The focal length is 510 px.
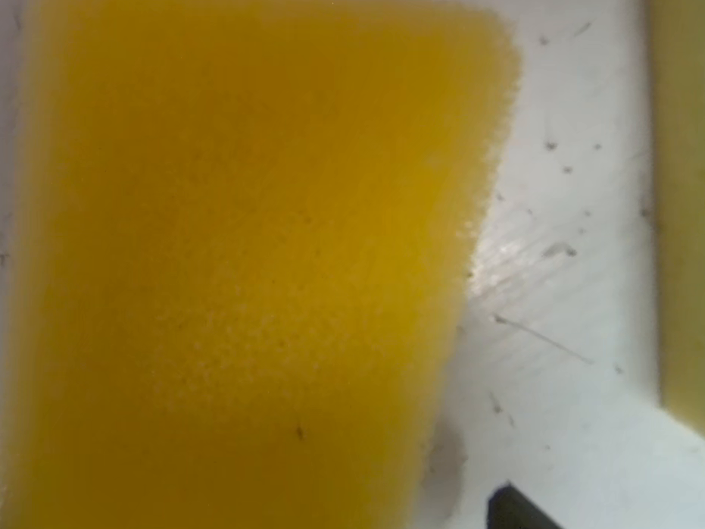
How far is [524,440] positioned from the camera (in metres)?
0.12

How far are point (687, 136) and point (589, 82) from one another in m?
0.02

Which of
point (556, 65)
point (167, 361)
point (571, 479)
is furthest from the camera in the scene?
point (571, 479)

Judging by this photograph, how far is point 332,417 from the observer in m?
0.08

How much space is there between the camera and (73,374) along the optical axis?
0.07 m

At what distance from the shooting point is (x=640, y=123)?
0.10 metres

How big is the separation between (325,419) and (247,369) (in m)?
0.01

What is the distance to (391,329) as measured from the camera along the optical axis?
3.17 inches

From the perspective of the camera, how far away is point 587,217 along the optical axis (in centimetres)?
10.8

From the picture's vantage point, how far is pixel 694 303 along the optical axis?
105 millimetres

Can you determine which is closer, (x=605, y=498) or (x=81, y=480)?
(x=81, y=480)

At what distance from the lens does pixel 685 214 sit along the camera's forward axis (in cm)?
10.2

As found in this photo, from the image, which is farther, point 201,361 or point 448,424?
point 448,424

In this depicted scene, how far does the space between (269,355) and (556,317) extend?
0.06 metres

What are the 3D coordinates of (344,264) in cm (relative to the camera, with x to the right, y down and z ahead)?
(-0.2, 0.0, 7.7)

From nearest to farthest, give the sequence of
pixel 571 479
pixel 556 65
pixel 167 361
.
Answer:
pixel 167 361
pixel 556 65
pixel 571 479

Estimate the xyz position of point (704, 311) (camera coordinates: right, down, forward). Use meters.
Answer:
(0.057, 0.007, 0.103)

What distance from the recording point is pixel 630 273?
111 millimetres

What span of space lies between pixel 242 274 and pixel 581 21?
0.241ft

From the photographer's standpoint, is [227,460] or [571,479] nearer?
[227,460]

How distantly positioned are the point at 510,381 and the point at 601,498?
0.03 meters

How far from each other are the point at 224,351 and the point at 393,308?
0.086 ft

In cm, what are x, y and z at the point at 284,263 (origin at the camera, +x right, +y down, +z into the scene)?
(-1.1, 0.0, 7.6)
